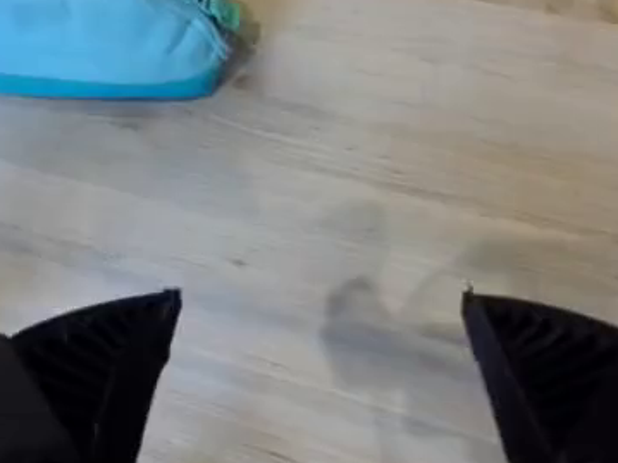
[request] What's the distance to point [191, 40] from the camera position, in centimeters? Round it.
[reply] 41
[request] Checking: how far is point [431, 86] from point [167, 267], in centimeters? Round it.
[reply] 23
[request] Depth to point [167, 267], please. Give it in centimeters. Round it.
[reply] 46
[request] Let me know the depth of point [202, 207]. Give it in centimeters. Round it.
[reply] 46
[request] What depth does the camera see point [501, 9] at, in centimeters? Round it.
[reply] 42
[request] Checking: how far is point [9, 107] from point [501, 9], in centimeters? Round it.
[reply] 37
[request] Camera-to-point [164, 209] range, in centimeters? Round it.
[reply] 46
